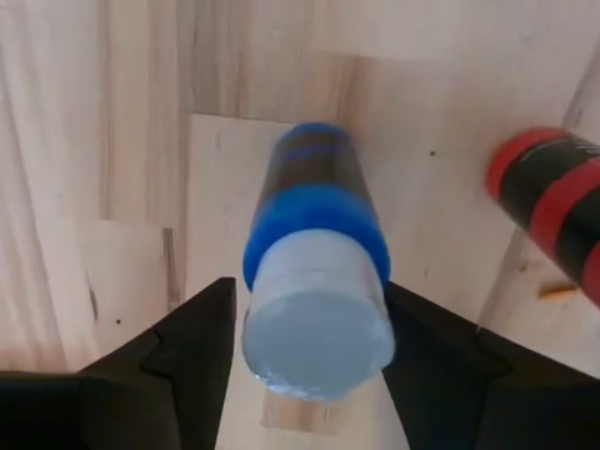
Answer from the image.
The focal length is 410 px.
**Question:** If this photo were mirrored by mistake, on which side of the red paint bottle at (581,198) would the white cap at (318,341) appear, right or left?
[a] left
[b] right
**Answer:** [b]

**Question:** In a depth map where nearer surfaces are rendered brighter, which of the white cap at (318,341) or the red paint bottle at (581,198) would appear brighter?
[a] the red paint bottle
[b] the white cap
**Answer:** [b]

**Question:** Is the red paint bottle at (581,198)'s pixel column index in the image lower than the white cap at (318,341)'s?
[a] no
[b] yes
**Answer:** [a]

